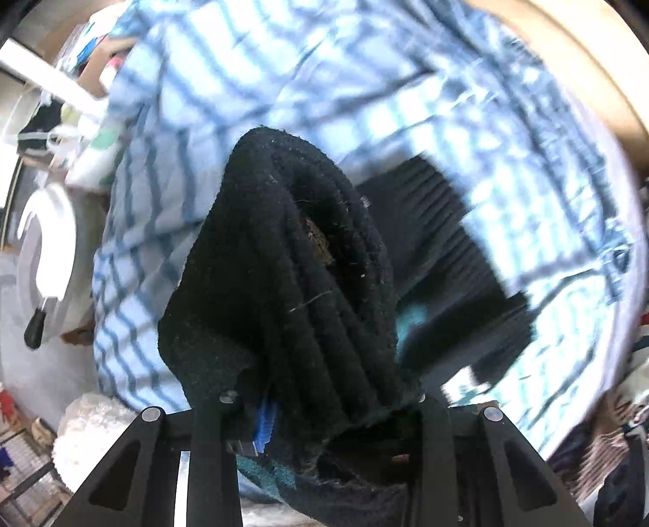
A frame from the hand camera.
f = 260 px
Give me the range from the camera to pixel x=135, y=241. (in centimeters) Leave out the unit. 26.3
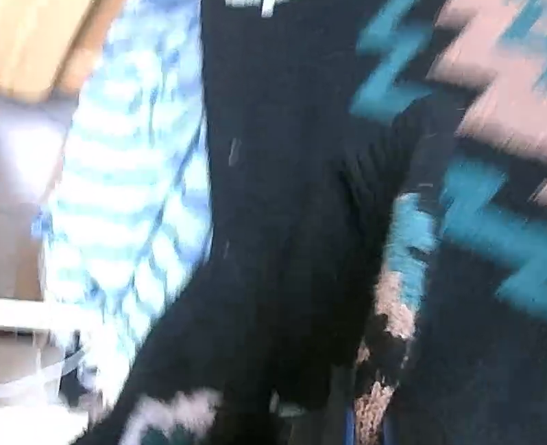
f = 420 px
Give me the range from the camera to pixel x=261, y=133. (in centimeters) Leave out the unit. 26.5
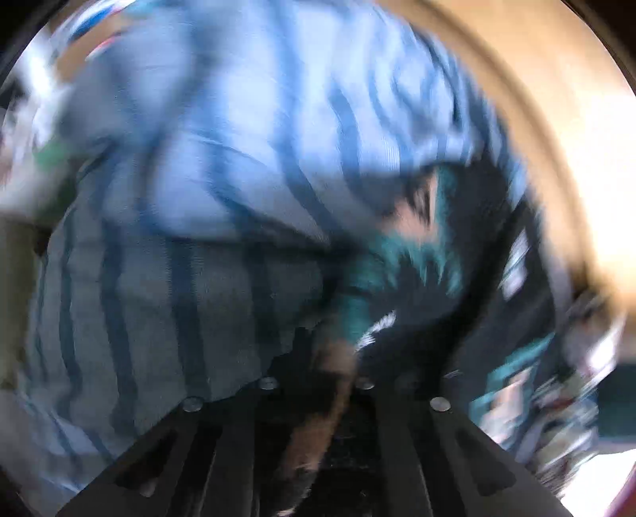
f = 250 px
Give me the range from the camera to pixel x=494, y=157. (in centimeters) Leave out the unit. 23.4
